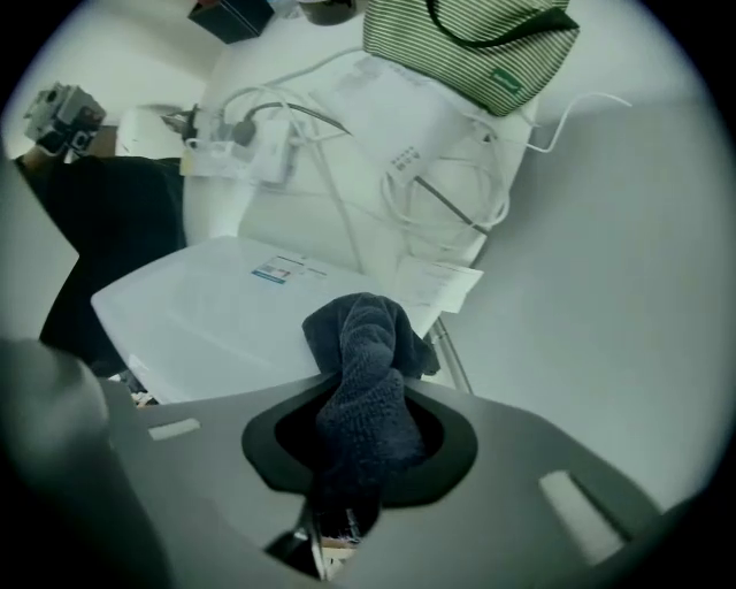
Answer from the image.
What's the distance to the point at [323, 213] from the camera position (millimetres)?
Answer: The estimated depth of the point at [323, 213] from the camera is 248 millimetres.
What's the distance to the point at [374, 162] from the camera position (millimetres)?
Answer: The estimated depth of the point at [374, 162] from the camera is 205 millimetres.
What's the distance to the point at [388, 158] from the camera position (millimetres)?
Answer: The estimated depth of the point at [388, 158] from the camera is 176 millimetres.
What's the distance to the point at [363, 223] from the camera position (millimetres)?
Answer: The estimated depth of the point at [363, 223] from the camera is 247 millimetres.
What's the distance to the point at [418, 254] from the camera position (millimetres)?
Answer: The estimated depth of the point at [418, 254] from the camera is 255 millimetres.
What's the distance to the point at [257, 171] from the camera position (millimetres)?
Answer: The estimated depth of the point at [257, 171] from the camera is 203 millimetres.
